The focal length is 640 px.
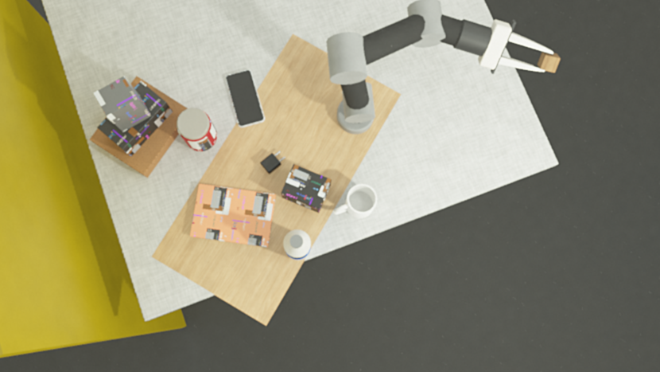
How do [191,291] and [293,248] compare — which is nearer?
[293,248]

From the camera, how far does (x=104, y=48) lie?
1.653 metres

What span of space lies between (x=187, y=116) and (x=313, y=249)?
1.442 feet

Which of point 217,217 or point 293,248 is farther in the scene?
point 217,217

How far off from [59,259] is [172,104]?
18.20 inches

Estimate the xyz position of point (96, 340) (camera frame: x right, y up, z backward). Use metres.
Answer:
(-0.516, -0.341, -1.418)

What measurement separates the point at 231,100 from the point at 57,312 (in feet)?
2.174

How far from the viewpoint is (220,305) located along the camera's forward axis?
8.019 ft

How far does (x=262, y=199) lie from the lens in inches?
62.00

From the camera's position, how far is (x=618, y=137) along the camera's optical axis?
261.6 cm

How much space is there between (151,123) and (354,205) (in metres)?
0.528

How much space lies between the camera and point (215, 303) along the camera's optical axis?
2445mm

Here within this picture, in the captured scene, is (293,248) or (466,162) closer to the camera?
(293,248)

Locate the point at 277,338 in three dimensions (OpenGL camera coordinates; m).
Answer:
(-0.200, -0.574, -2.428)

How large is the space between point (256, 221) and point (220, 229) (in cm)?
8.9

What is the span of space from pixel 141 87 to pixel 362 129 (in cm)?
54.2

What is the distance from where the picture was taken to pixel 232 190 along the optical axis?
5.173 ft

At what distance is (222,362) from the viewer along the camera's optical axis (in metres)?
2.406

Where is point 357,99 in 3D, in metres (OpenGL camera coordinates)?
(0.061, 0.190, -1.415)

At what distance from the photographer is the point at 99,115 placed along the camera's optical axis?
63.78 inches

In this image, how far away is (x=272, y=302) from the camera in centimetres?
154.7
